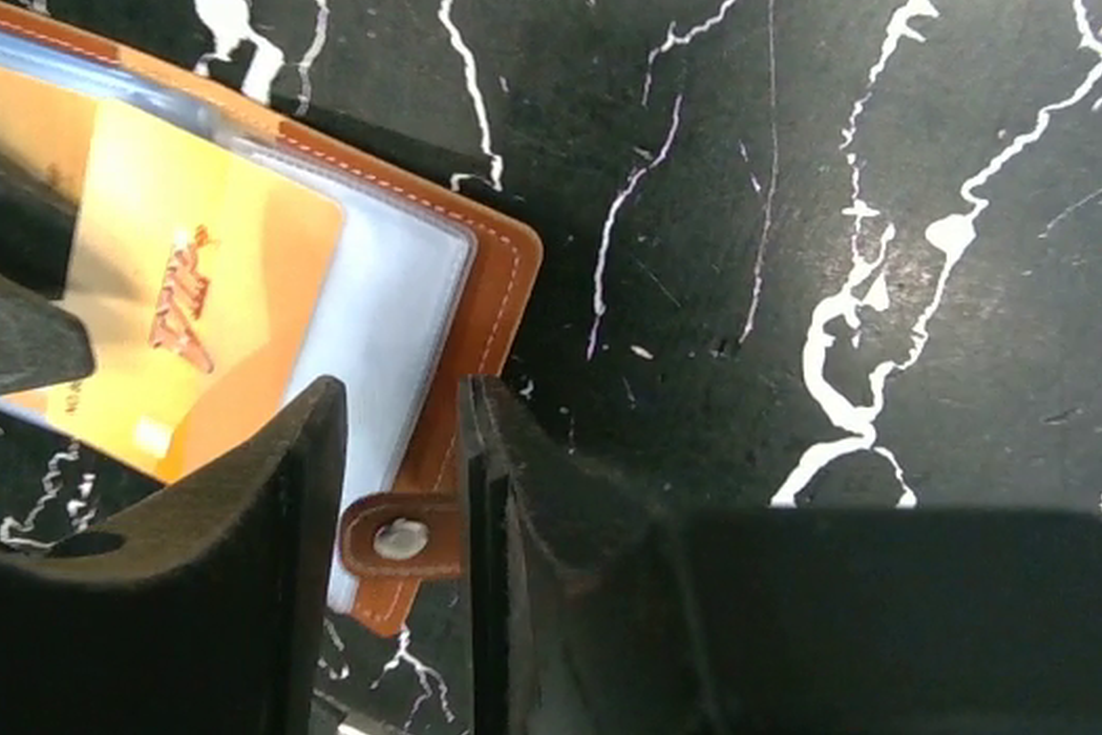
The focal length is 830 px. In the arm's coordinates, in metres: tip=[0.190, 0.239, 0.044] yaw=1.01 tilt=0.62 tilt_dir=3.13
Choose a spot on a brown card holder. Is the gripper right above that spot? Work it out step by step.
Brown card holder: pixel (506, 263)
Where the gripper would land: (429, 355)
Error right in the picture ≈ 0.013 m
Error up in the picture ≈ 0.017 m
Picture right, in the arm's axes = (cos(yaw), sin(yaw)) = (cos(1.01), sin(1.01)) = (0.532, 0.847)
Picture up, in the arm's axes = (-sin(yaw), cos(yaw)) = (-0.847, 0.532)
Move = error right * picture right + error up * picture up = 0.013 * (0.532, 0.847) + 0.017 * (-0.847, 0.532) = (-0.007, 0.020) m
Goal = tip + move = (0.190, 0.239) + (-0.007, 0.020) = (0.183, 0.259) m
Distance to move = sqrt((-0.007)^2 + 0.020^2) = 0.021 m
Lined up (within 0.02 m)? 0.021 >= 0.02, so no
